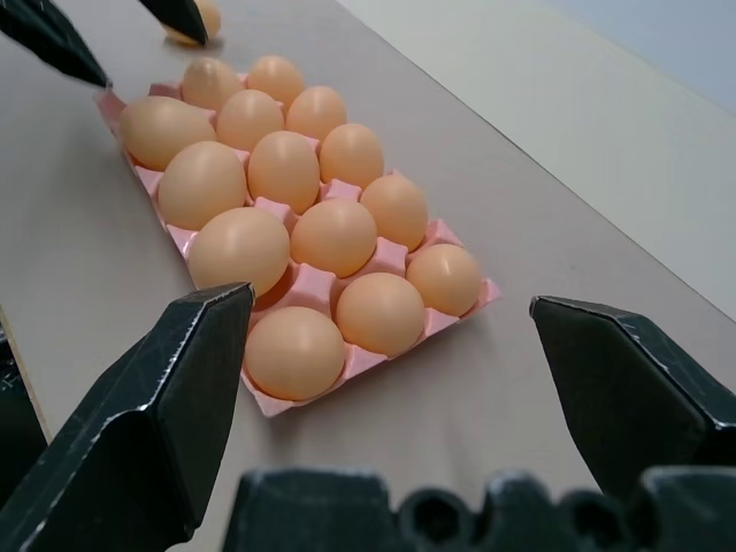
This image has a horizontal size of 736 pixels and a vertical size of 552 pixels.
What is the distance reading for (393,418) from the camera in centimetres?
21.1

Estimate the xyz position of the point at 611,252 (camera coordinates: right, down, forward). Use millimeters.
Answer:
(178, -16, 324)

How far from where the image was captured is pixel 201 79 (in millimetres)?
284

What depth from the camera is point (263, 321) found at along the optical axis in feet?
0.621

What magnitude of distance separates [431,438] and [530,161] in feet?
0.889

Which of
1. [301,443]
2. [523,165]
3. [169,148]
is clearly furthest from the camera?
[523,165]

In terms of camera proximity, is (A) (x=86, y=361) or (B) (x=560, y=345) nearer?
(B) (x=560, y=345)

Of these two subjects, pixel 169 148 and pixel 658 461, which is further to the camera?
pixel 169 148

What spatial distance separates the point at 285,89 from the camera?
1.009ft

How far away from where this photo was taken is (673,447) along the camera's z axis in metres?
0.062

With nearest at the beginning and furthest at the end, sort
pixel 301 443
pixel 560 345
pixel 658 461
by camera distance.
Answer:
pixel 658 461
pixel 560 345
pixel 301 443

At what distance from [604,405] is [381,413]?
0.145 meters

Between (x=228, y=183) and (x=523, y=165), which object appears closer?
(x=228, y=183)

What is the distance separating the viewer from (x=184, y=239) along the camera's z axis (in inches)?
8.33

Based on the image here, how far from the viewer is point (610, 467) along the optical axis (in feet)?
0.245

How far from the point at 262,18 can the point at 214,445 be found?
0.484 metres

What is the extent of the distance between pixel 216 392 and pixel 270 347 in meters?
0.107

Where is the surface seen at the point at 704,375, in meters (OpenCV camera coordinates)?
(0.048, 0.014, 0.063)

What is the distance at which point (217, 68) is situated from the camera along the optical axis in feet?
0.956

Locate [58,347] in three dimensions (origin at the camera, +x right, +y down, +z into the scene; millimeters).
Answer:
(-135, 33, 200)

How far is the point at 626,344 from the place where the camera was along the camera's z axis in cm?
7.0

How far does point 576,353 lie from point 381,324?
118 mm

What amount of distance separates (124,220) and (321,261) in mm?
122
